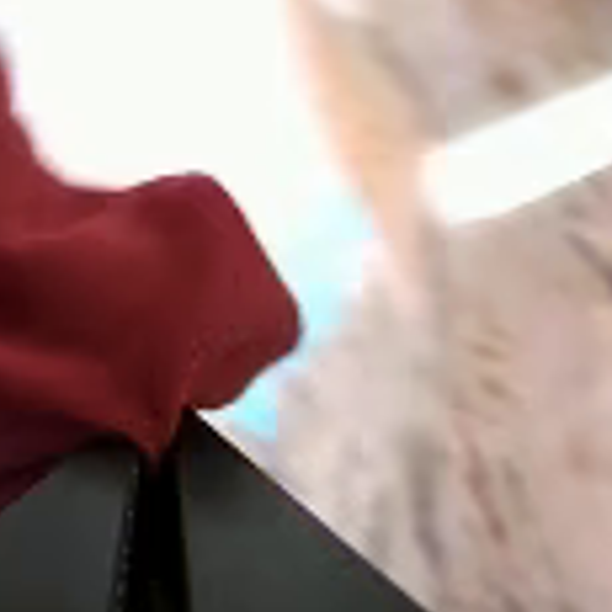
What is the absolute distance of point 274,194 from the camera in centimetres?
68.7

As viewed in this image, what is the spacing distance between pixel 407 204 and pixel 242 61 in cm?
12.2

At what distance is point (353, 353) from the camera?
0.680 metres

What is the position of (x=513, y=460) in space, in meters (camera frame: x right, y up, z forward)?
(0.110, -0.083, 0.708)

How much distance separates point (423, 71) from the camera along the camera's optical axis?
0.770 m

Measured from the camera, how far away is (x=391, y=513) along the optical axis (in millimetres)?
659

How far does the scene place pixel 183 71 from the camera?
0.684 m

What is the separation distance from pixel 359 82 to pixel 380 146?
4.1 cm

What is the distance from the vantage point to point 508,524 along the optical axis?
0.693 meters

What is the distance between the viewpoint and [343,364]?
0.674 meters

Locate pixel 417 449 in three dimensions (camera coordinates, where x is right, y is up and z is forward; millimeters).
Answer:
(57, -75, 680)

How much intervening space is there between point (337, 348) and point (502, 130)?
198 millimetres

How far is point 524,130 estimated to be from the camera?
795 mm

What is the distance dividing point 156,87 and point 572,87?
11.48 inches

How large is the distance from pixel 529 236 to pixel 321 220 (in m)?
0.141

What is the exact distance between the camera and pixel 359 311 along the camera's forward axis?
69.0 centimetres

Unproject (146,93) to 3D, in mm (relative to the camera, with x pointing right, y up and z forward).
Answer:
(-84, 113, 668)

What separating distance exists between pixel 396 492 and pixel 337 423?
0.152ft
